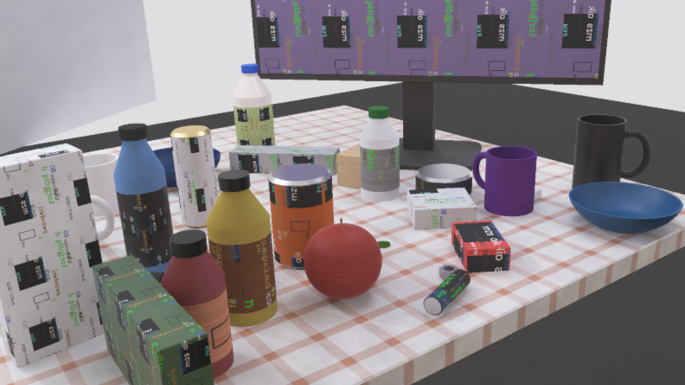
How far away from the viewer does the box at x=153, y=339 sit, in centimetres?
45.8
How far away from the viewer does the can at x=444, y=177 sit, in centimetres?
93.8
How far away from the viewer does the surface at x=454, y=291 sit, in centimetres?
65.8
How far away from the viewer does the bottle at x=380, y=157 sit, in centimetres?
93.1
